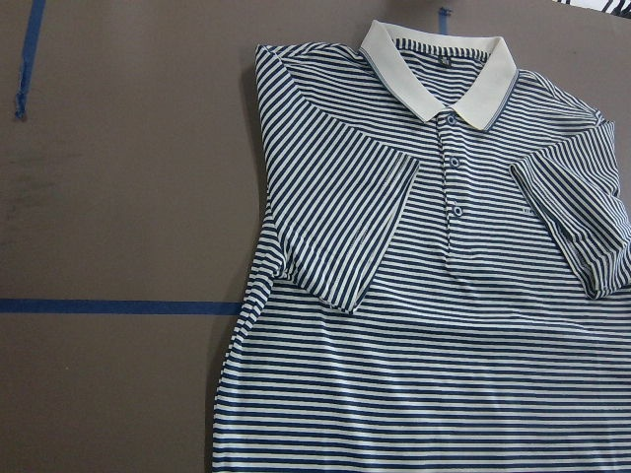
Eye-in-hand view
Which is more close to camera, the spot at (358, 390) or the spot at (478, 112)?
the spot at (358, 390)
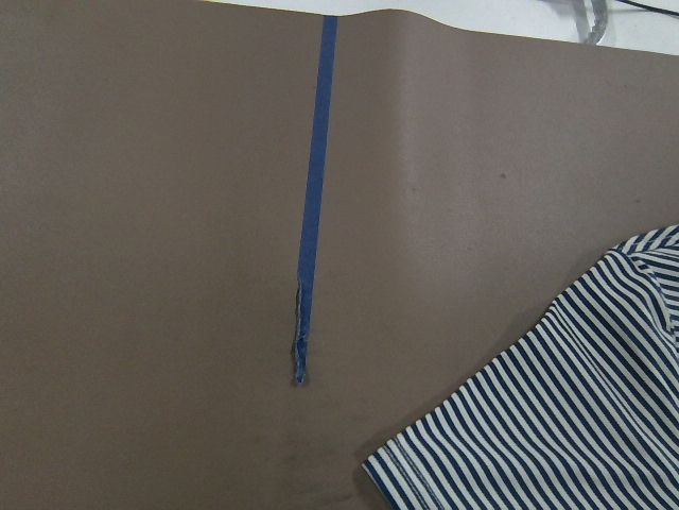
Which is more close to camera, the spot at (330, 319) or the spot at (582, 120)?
the spot at (330, 319)
